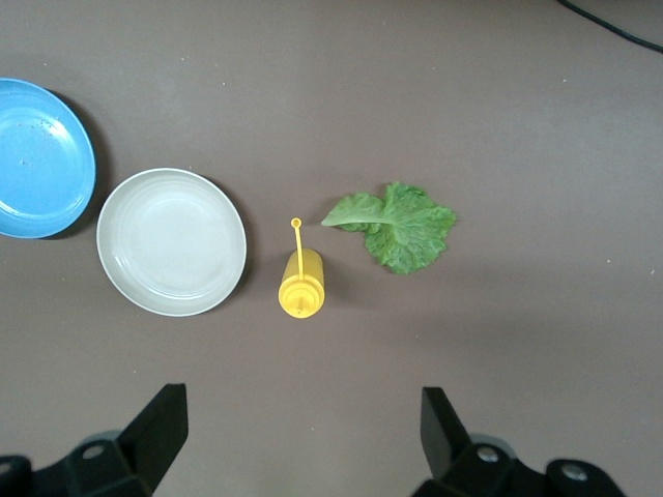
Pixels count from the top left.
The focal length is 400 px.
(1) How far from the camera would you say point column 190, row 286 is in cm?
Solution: 55.4 cm.
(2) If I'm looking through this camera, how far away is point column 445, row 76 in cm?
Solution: 50.2 cm.
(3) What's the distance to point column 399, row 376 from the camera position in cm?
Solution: 58.7 cm.
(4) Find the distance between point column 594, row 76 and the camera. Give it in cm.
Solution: 50.0 cm.
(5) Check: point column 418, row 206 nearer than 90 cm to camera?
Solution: Yes.
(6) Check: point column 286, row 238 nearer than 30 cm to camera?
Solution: No.
